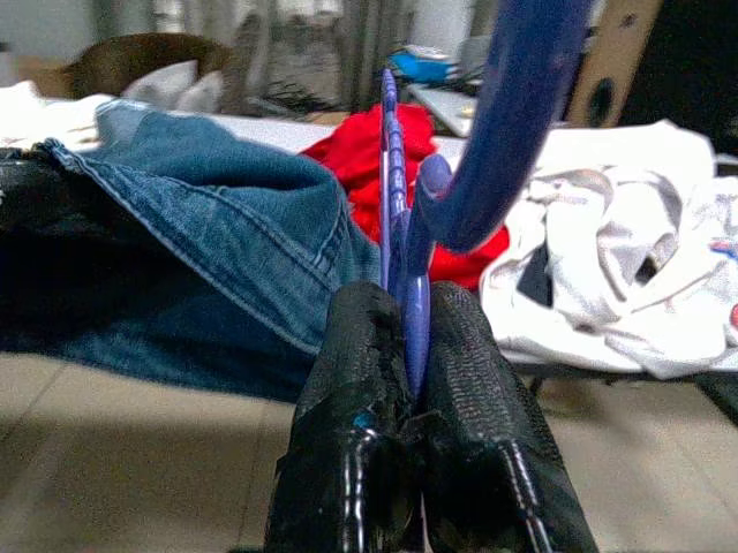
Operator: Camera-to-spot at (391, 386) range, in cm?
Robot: 6.4
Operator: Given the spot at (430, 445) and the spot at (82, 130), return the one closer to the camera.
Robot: spot at (430, 445)
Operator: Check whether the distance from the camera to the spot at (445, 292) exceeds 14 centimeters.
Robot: no
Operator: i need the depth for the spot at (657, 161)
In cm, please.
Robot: 43.8
